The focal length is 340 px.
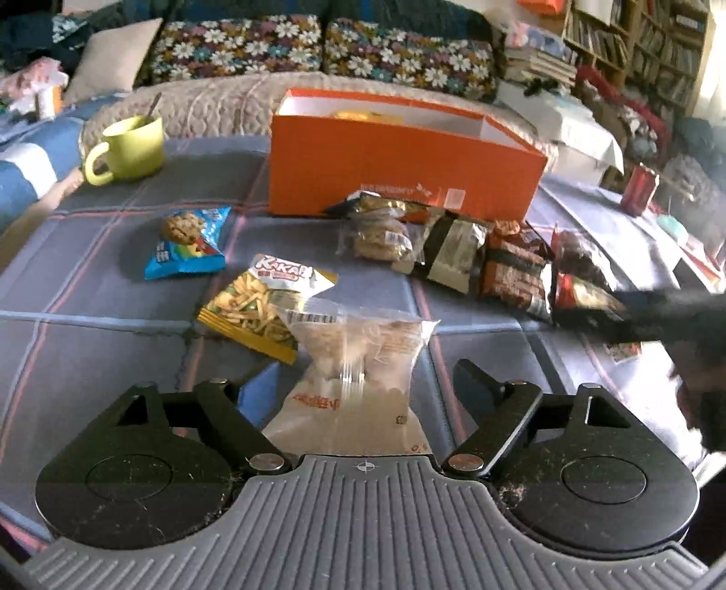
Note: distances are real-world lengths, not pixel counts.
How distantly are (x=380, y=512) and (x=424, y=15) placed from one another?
1.74 m

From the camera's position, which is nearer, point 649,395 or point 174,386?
point 174,386

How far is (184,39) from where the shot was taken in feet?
3.11

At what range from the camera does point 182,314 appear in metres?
0.22

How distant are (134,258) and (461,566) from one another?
1.038 feet

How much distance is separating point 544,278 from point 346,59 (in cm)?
124.7

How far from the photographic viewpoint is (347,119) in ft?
0.88

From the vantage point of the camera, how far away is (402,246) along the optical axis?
0.918 ft

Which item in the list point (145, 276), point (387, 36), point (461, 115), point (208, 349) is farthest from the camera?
point (387, 36)

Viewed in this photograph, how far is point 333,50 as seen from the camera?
3.661 feet

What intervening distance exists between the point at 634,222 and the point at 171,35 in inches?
66.47

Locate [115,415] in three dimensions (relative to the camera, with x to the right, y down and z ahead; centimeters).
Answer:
(-6.8, 3.5, 6.6)

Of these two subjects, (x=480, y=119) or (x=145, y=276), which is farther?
(x=480, y=119)

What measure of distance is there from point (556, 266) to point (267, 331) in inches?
10.67

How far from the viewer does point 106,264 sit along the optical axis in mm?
239

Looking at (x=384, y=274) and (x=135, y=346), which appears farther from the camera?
(x=384, y=274)

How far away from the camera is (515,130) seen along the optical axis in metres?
0.94

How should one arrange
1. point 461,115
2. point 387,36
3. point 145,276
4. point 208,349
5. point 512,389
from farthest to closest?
1. point 387,36
2. point 461,115
3. point 145,276
4. point 208,349
5. point 512,389

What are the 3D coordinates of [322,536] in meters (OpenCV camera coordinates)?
(-0.007, 0.040, 0.042)

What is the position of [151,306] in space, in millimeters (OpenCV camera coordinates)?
(-164, 16, 216)

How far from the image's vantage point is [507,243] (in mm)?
288

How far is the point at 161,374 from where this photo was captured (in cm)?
17.9

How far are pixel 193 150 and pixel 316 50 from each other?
988mm
